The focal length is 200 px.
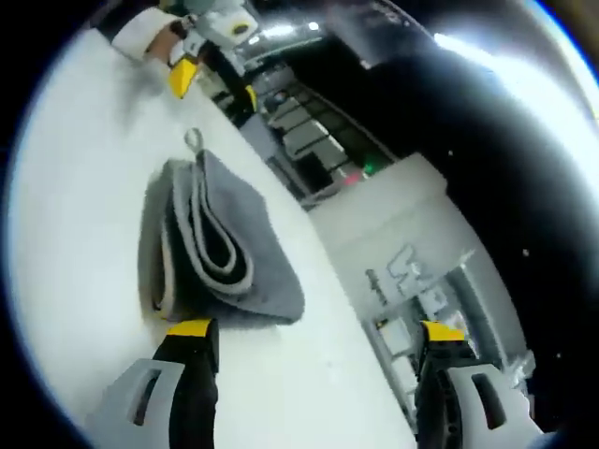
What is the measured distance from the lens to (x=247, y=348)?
0.520 ft

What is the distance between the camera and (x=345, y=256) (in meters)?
2.604

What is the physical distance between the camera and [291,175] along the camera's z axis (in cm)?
235.5

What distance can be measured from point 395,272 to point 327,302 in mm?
2130

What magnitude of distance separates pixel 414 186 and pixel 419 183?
0.100 metres

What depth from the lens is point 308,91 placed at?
4.452 metres

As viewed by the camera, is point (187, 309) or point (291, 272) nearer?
point (187, 309)

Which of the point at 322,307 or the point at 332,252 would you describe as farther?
the point at 332,252

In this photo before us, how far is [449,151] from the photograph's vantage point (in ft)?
6.373

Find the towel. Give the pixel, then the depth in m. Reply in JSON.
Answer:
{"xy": [220, 247], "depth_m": 0.123}

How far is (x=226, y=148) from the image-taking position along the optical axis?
1.320ft

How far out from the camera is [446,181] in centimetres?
227.9

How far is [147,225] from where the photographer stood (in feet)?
0.395

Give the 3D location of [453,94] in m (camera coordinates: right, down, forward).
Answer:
(1.507, -1.458, 1.308)

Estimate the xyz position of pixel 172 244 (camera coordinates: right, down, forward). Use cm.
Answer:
(-9.2, 0.8, 10.8)

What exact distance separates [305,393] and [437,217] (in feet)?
9.213

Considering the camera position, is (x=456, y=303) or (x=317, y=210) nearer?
(x=456, y=303)

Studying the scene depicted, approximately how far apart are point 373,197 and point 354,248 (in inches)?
28.76
